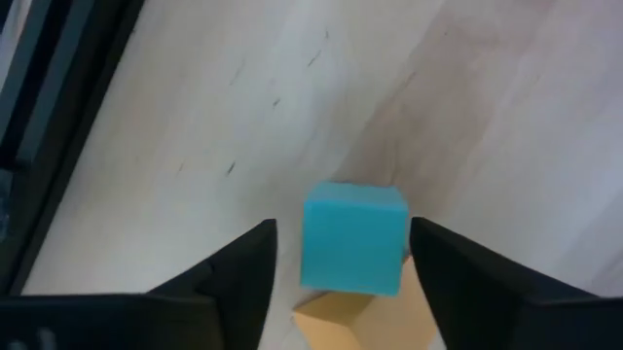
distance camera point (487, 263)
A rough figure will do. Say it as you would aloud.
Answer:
seven centimetres
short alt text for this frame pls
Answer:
Light blue block between black gripper fingers
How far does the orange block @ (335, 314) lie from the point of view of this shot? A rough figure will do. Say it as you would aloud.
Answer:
twelve centimetres
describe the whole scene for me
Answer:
Two black gripper fingers come in from the bottom of the frame, with a light blue block between them and an orange-tan block partly visible below it. The surface is pale with a few small dark marks and a soft shadow. A dark frame-like edge runs along the left side.
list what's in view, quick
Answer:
light blue block, orange-tan block, black gripper fingers, pale surface, dark frame
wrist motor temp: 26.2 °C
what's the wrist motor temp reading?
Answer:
26.2 °C
